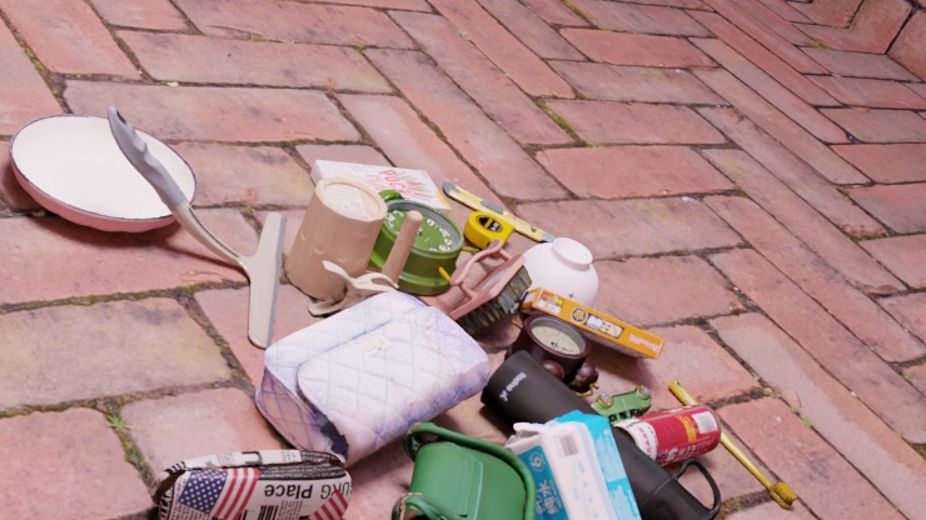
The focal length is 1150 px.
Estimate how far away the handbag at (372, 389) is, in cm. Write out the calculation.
Edge pixels: (271, 426), (456, 322)
Real size ~ 19.3 cm
Size in pixels = sqrt((456 - 271)**2 + (426 - 322)**2) = 212 px
Depth = focal length * real size / size in pixels = 1150 * 19.3 / 212 = 104.7 cm
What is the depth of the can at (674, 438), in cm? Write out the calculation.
Edge pixels: (614, 426), (721, 435)
Real size ~ 10.9 cm
Size in pixels = sqrt((721 - 614)**2 + (435 - 426)**2) = 107 px
Depth = focal length * real size / size in pixels = 1150 * 10.9 / 107 = 117.1 cm
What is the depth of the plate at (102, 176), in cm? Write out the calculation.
Edge pixels: (16, 132), (192, 199)
Real size ~ 19.5 cm
Size in pixels = sqrt((192 - 16)**2 + (199 - 132)**2) = 188 px
Depth = focal length * real size / size in pixels = 1150 * 19.5 / 188 = 119.3 cm
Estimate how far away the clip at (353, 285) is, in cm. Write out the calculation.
Edge pixels: (309, 311), (397, 287)
Real size ~ 9.4 cm
Size in pixels = sqrt((397 - 309)**2 + (311 - 287)**2) = 91 px
Depth = focal length * real size / size in pixels = 1150 * 9.4 / 91 = 118.8 cm
